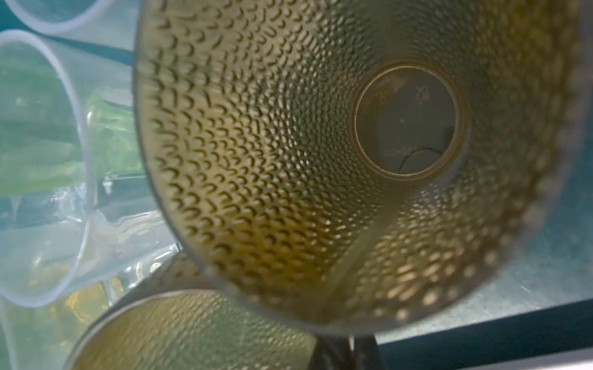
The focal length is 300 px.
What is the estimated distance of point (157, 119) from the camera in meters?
0.066

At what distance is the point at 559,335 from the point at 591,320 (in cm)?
1.2

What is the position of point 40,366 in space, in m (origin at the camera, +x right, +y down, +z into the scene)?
(-0.099, 0.066, 0.134)

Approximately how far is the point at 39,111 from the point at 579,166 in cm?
21.4

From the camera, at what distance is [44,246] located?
0.438 ft

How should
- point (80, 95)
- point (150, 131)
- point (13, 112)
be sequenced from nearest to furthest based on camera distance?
point (150, 131) < point (80, 95) < point (13, 112)

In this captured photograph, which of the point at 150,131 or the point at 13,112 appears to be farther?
the point at 13,112

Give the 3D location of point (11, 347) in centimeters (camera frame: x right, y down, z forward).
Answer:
(-10.0, 5.4, 12.4)

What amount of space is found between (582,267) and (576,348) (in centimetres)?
3.0

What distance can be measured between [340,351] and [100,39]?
0.364 feet

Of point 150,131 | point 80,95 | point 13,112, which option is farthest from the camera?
point 13,112

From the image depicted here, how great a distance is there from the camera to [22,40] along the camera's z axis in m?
0.103

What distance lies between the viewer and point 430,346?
13.2 centimetres

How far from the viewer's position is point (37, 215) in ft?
0.460

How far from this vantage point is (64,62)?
0.094 metres

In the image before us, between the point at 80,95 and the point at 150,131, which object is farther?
the point at 80,95

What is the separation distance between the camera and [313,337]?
0.111m

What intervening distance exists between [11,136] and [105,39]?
6.9 centimetres

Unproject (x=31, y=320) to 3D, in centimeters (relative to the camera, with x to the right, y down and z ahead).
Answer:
(-9.9, 4.8, 13.0)

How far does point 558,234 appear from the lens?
105 mm

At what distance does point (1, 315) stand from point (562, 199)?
0.208 m

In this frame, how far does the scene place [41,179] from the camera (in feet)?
0.474
